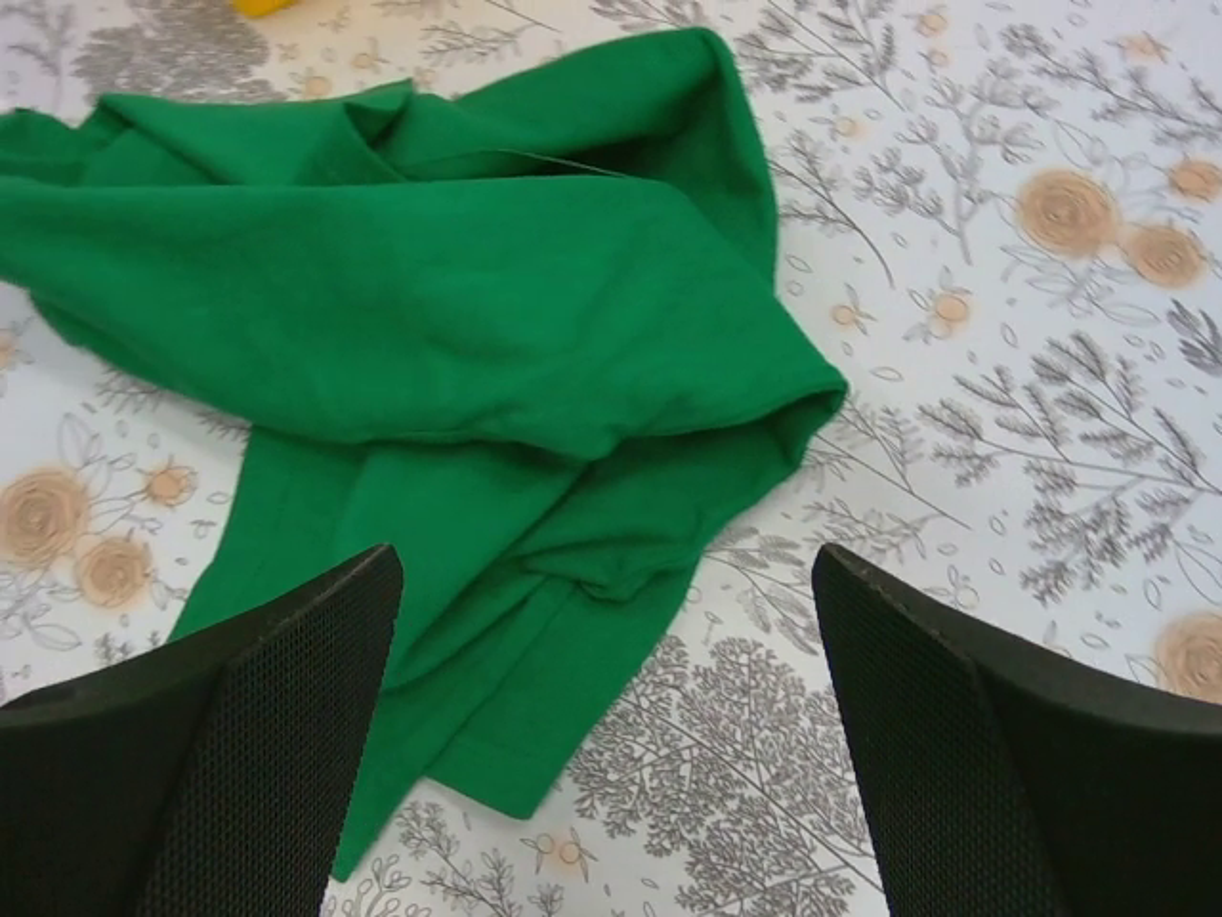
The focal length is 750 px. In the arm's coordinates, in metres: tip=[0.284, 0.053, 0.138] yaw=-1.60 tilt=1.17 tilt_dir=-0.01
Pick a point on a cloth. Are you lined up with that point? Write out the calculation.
Cloth: pixel (506, 348)
Going straight down, the gripper lands at: (627, 619)
Error right in the image ~ -0.034 m
Error up in the image ~ 0.077 m
Image right, in the arm's axes = (cos(yaw), sin(yaw)) = (cos(-1.60), sin(-1.60)) = (-0.029, -1.000)
Image up, in the arm's axes = (-sin(yaw), cos(yaw)) = (1.000, -0.029)
Move = error right * image right + error up * image up = -0.034 * (-0.029, -1.000) + 0.077 * (1.000, -0.029) = (0.078, 0.032) m
Goal = tip + move = (0.284, 0.053) + (0.078, 0.032) = (0.362, 0.085) m
Distance to move = sqrt(0.078**2 + 0.032**2) = 0.084 m
Lined up (within 0.02 m)? 0.084 >= 0.02, so no
